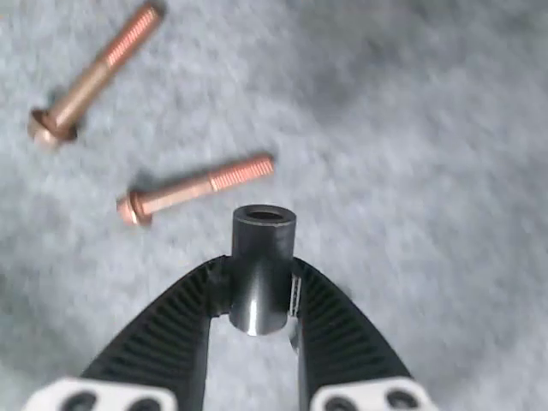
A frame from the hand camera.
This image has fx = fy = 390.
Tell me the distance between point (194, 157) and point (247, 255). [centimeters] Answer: about 8.2 centimeters
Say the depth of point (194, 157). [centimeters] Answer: about 18.2 centimeters
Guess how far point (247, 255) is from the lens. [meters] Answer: about 0.117 meters
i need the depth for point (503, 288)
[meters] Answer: about 0.214 meters
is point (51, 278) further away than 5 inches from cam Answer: yes
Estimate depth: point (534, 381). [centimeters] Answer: about 24.5 centimeters
